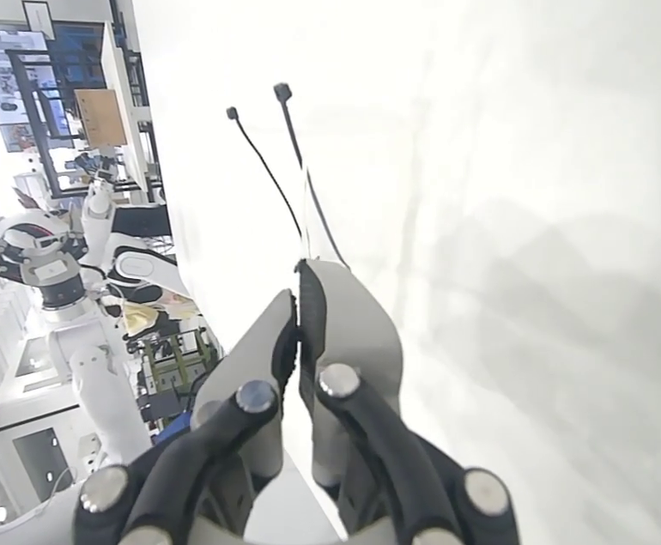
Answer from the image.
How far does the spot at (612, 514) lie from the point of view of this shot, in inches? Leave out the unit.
3.9
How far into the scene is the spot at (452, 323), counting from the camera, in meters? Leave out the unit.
0.136
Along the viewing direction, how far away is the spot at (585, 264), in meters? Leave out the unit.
0.092
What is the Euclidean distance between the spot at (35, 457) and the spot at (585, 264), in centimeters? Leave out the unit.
619.8
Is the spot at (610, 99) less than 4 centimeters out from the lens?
no
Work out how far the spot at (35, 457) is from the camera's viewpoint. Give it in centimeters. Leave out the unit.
454.8
